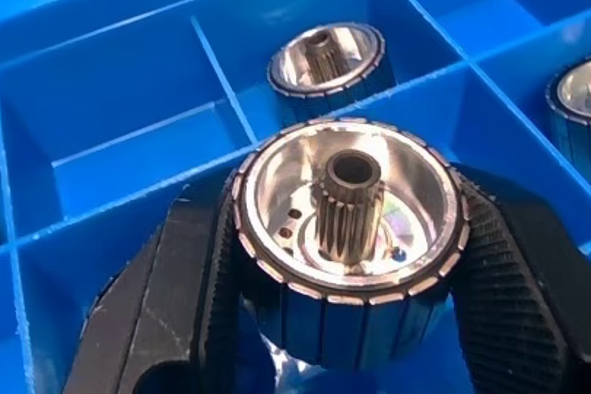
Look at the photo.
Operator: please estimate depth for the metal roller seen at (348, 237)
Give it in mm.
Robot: 78 millimetres
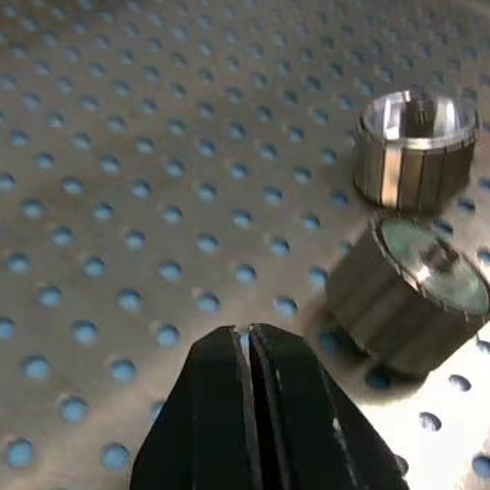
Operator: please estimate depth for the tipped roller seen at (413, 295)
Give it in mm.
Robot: 130 millimetres
